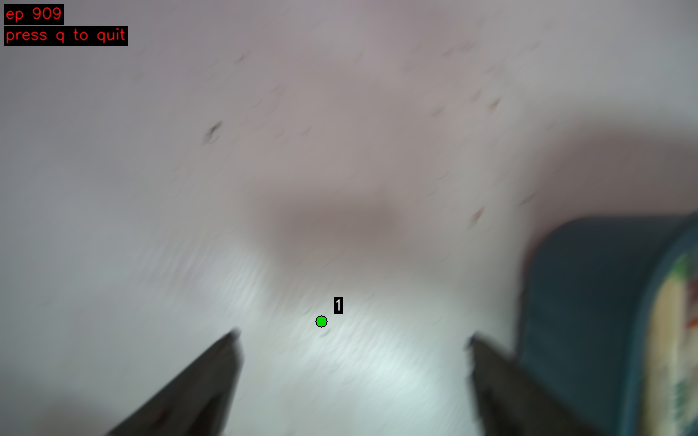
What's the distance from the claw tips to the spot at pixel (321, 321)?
4.8 cm

